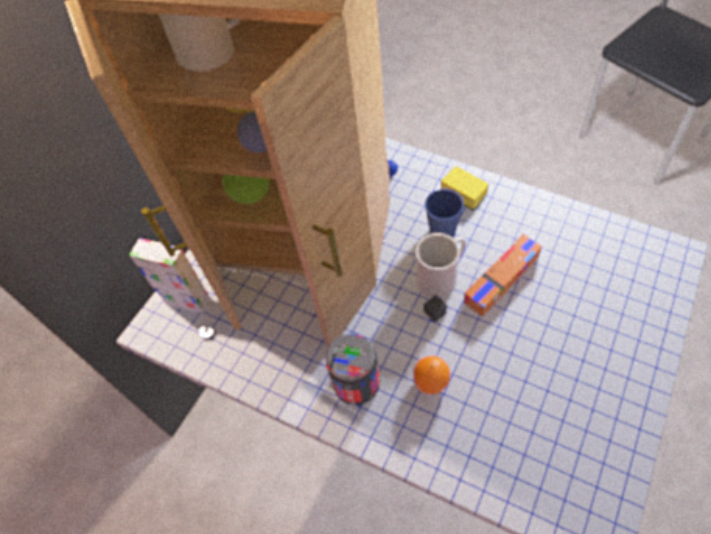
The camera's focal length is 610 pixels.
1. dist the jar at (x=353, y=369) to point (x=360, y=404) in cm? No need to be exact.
12 centimeters
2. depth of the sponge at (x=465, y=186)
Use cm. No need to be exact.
131 centimeters
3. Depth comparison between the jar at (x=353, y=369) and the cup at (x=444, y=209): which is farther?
the cup
